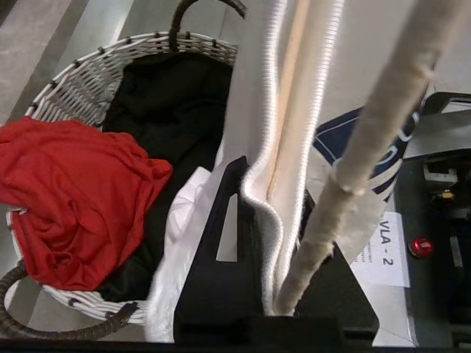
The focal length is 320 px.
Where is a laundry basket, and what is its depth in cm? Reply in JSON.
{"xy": [76, 96], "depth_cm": 45.5}
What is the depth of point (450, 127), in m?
0.52
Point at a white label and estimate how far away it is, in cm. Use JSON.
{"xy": [379, 265], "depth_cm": 42.6}
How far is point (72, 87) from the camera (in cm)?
44.2
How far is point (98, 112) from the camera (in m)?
0.50
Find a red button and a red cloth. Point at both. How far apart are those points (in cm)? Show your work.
Red button: at (420, 248), depth ≈ 43.6 cm
Red cloth: at (71, 172), depth ≈ 33.4 cm
Difference in the image plane ≈ 43.9 cm
Depth difference = 43.6 - 33.4 = 10.2 cm
Total distance = √(difference in the image plane² + depth difference²) = √(43.9² + 10.2²) = 45.1 cm
